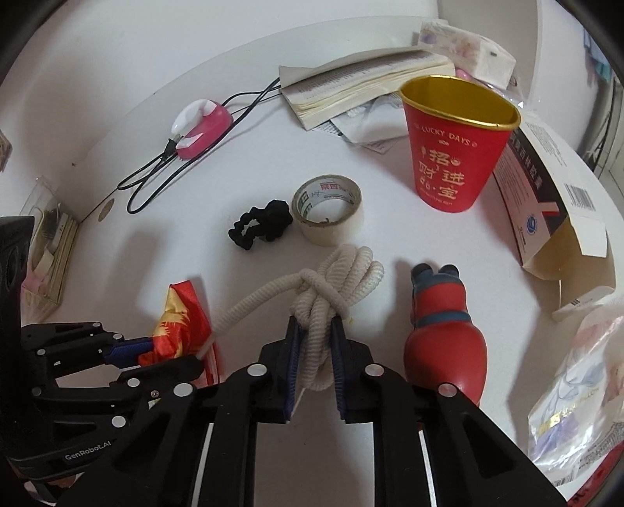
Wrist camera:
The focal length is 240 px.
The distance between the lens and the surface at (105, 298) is 20.1 cm.
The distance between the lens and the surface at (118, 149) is 26.4 cm.
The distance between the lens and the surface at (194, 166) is 25.5 cm.
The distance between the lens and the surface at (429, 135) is 10.3 cm.
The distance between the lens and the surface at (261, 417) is 6.3 cm.
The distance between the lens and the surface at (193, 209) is 21.5 cm.
